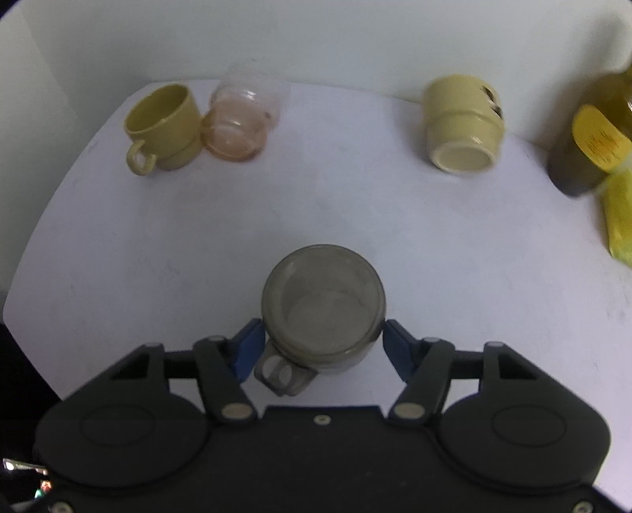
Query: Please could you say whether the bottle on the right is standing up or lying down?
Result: Standing upright
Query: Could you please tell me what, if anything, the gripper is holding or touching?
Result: The gripper's fingers are on either side of a grey translucent cup with a handle.
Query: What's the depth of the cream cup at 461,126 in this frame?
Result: 8.5 inches
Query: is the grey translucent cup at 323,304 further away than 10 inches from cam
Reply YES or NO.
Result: NO
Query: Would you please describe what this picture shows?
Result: A black gripper with blue fingertips is at a grey cup on a white table, with yellowish cups, a clear pinkish container and a dark bottle with a yellow label farther back.
